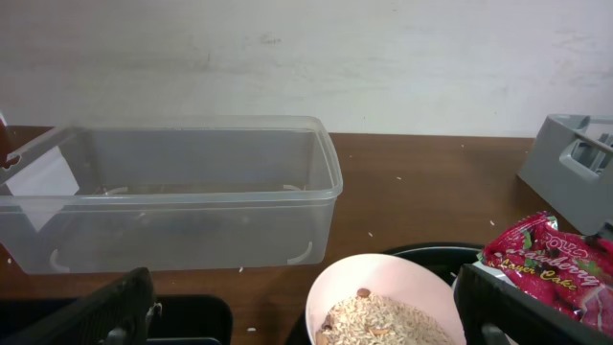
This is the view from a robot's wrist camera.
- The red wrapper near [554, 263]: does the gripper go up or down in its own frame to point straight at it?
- Down.
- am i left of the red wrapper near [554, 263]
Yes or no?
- Yes.
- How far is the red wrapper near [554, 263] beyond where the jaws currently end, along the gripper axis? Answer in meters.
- 0.071 m.
